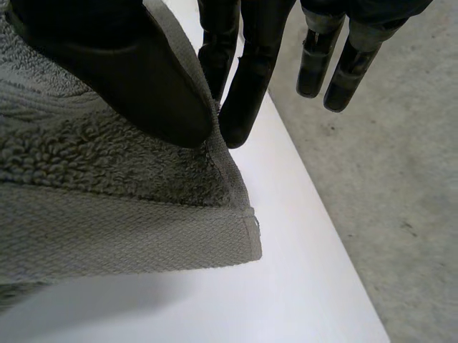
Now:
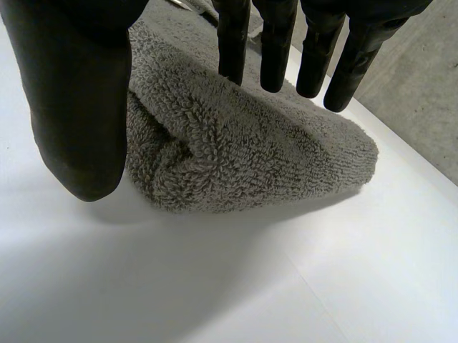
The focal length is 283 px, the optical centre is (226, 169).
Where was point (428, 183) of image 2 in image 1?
[270, 155]
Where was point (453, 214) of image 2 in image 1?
[274, 189]
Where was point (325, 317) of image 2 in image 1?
out of view
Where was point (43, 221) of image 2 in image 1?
out of view
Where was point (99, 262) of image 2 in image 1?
out of view
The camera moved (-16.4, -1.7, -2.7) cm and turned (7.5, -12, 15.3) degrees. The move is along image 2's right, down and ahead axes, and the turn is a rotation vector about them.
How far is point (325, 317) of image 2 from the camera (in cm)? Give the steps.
In image 1: out of view, so can't triangulate
Depth ≈ 18.5 cm
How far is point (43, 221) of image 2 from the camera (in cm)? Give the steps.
In image 1: out of view, so can't triangulate
Depth ≈ 14.9 cm
